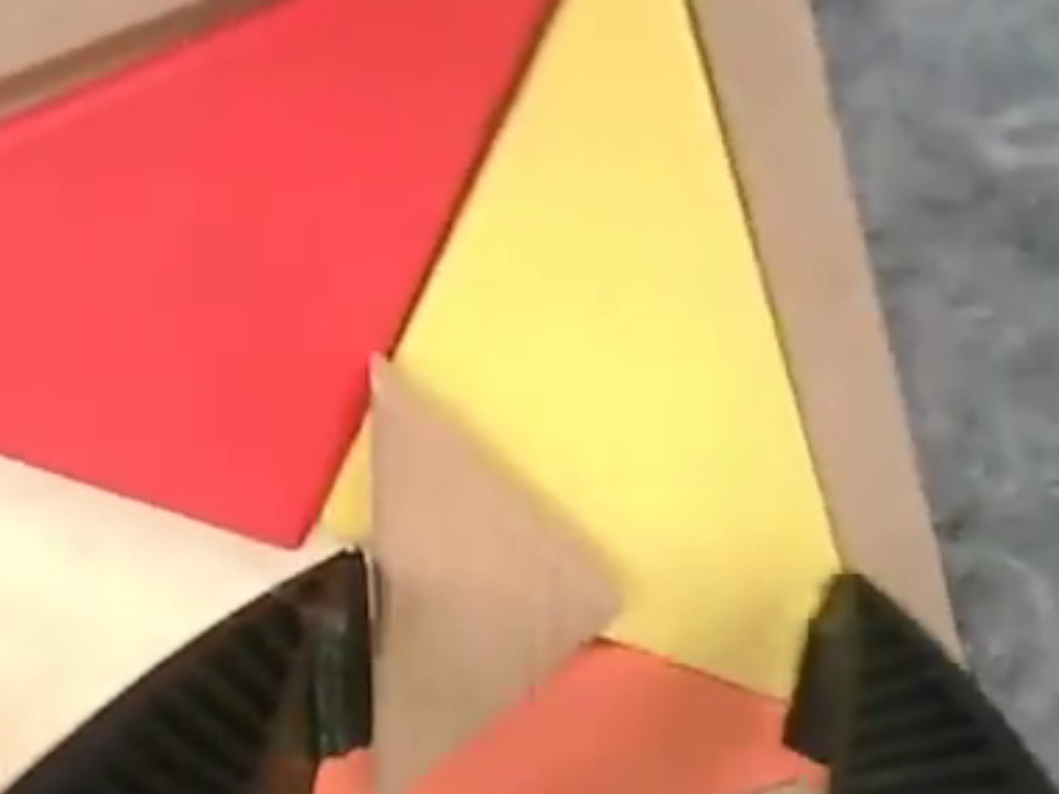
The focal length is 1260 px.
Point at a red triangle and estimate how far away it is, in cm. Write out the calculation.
Position in the image: (137, 285)
Opposite edges: (86, 88), (280, 541)
Apparent size = sqrt((280 - 86)^2 + (541 - 88)^2) = 493 px
Physical size: about 4.7 cm
Depth = focal length * physical size / apparent size = 1260 * 4.7 / 493 = 12.0 cm
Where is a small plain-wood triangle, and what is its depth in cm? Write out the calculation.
Position in the image: (491, 589)
Opposite edges: (380, 576), (612, 573)
Apparent size = sqrt((612 - 380)^2 + (576 - 573)^2) = 232 px
Physical size: about 2.3 cm
Depth = focal length * physical size / apparent size = 1260 * 2.3 / 232 = 12.5 cm
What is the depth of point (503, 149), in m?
0.115
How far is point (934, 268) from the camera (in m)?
0.129
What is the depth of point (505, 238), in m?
0.118
